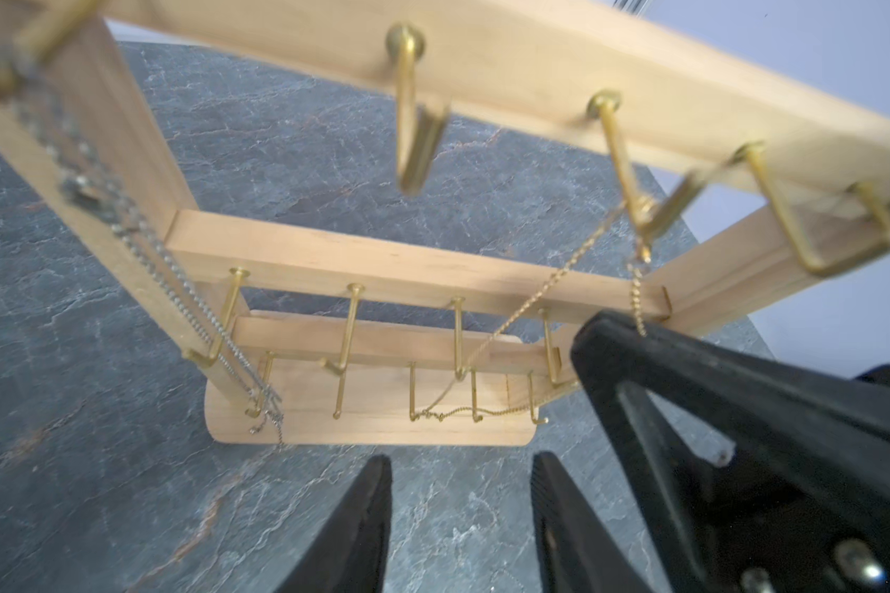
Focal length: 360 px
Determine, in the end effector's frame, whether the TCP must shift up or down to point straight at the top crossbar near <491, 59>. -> up
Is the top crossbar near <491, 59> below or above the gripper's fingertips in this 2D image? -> above
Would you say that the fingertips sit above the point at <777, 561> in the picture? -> yes
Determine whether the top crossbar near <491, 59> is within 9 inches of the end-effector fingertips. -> yes
